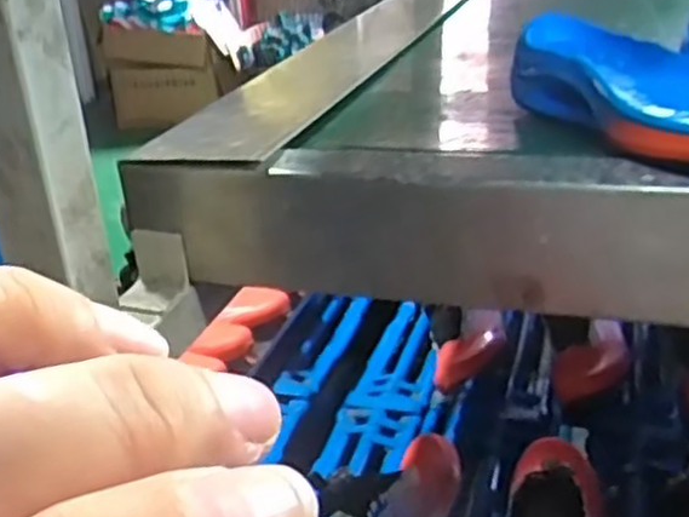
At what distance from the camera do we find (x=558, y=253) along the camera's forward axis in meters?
0.465

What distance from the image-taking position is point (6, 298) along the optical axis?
0.100 metres

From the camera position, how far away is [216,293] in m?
0.580

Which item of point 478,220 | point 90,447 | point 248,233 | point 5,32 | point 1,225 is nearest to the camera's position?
point 90,447

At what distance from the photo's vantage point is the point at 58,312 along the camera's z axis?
0.104 metres

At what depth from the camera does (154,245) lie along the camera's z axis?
0.535 meters

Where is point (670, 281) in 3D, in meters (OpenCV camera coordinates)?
(0.169, 0.013, 0.454)

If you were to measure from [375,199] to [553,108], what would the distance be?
0.145 metres

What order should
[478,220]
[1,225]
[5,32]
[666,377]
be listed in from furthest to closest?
1. [666,377]
2. [478,220]
3. [1,225]
4. [5,32]

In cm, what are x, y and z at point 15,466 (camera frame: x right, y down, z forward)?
(-3.1, 1.9, 7.4)

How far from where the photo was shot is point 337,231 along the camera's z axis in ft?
1.653

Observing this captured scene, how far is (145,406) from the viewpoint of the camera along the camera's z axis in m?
0.084

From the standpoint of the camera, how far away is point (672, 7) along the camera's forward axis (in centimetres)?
107.6

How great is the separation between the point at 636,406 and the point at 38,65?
723 mm

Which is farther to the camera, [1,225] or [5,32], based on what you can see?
[1,225]

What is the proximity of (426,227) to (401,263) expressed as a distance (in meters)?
0.031

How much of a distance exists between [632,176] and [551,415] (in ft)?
1.782

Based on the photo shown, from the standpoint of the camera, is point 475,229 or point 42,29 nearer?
point 42,29

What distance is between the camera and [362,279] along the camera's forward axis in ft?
1.684

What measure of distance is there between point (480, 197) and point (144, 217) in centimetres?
21.3

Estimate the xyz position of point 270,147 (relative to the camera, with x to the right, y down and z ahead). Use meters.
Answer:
(-0.047, -0.068, 0.520)

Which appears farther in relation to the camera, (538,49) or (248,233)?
(538,49)

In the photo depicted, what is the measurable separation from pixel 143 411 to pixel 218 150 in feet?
1.469
